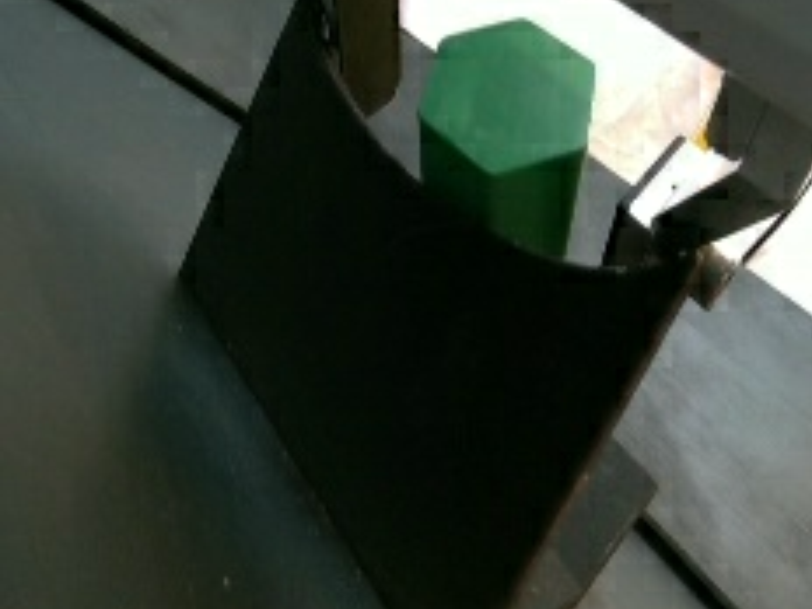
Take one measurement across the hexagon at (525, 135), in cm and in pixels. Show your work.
Actual size ~ 3.5 cm
Edges: (422, 114), (587, 148)
Size in the image = sqrt((587 - 422)**2 + (148 - 114)**2) = 168 px
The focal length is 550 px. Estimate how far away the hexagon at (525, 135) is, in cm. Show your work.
Depth = focal length * actual size / size in the image = 550 * 3.5 / 168 = 11.5 cm
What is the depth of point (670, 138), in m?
0.554
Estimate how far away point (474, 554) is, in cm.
10.4
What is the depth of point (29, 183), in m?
0.140
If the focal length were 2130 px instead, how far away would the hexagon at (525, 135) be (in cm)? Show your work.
Depth = focal length * actual size / size in the image = 2130 * 3.5 / 168 = 44.4 cm
